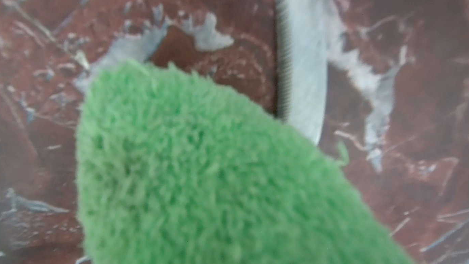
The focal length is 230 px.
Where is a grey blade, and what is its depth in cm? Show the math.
Position in the image: (303, 56)
Endpoints: (277, 43), (326, 39)
Apparent span = √((326 − 277)² + (43 − 39)²) = 49 px
Actual span ≈ 1.4 cm
Distance from the camera = focal length × actual span ÷ apparent span = 230 × 1.4 ÷ 49 = 6.6 cm
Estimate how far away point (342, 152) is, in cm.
8.6
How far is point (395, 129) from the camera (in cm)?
8.2
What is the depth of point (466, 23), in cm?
6.6
